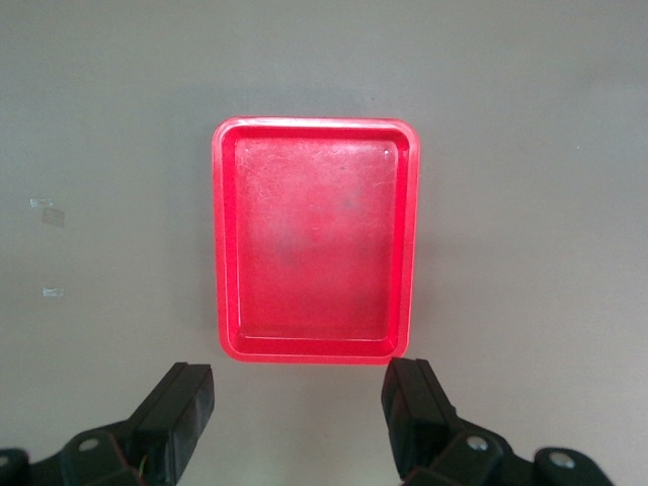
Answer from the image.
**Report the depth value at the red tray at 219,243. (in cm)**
52.4 cm

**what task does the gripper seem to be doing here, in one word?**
unclear

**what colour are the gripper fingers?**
black

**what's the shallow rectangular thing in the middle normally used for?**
holding or carrying small items

